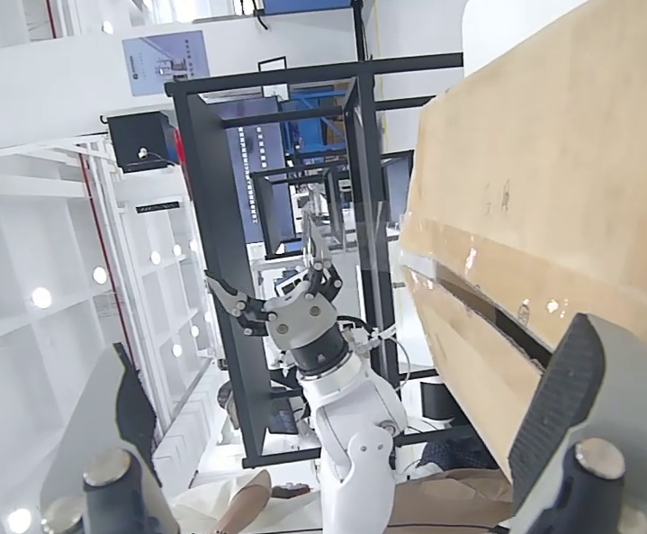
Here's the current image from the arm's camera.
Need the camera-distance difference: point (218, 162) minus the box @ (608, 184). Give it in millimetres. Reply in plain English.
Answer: Point (218, 162) is farther from the camera than the box @ (608, 184) by 798 mm.
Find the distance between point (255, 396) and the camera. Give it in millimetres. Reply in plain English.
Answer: Point (255, 396) sits 928 mm from the camera.
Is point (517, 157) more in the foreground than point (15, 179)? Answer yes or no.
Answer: Yes
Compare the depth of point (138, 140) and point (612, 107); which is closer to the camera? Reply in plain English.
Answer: For point (138, 140) versus point (612, 107), closer to the camera is point (612, 107).
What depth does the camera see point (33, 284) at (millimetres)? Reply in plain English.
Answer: The distance from the camera to point (33, 284) comes out to 4456 mm.
